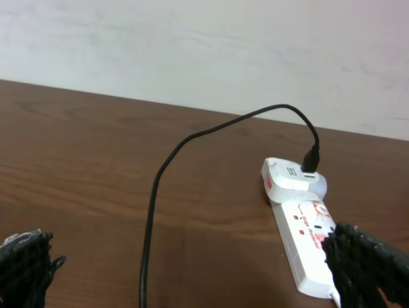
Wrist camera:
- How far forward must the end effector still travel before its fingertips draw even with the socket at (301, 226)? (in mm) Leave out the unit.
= 175
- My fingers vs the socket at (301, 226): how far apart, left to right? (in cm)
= right 13.1
